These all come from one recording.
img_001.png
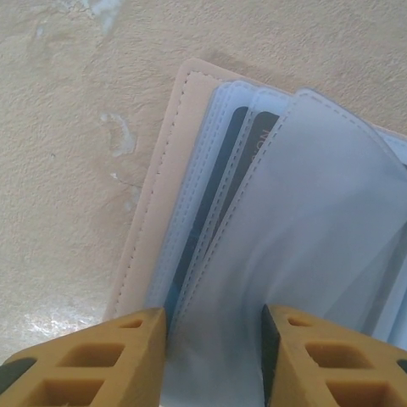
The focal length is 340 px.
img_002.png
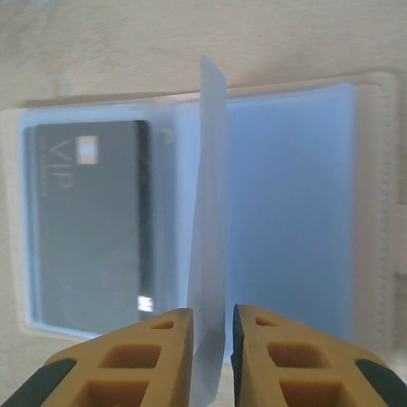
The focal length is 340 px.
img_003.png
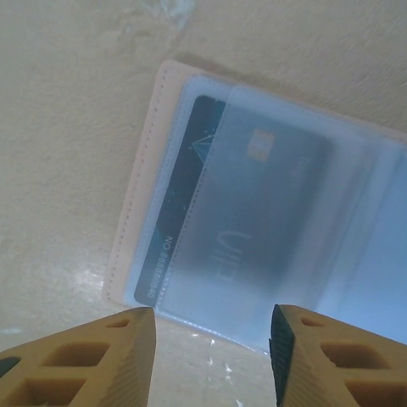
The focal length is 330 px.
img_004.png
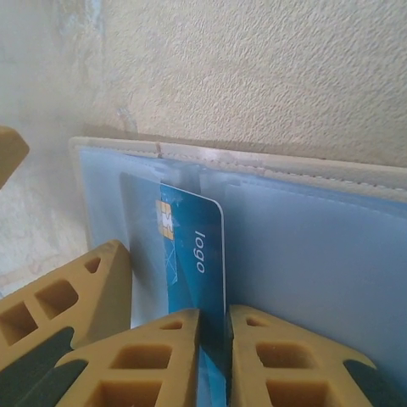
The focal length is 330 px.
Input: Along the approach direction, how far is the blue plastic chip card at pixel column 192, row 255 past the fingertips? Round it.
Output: ~1 cm
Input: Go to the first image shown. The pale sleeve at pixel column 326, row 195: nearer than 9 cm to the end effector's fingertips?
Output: yep
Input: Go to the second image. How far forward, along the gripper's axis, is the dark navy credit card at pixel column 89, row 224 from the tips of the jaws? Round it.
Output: ~5 cm
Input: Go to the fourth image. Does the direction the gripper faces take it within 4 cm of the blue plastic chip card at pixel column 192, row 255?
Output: yep
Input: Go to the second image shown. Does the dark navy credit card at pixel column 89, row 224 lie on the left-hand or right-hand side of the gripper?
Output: left
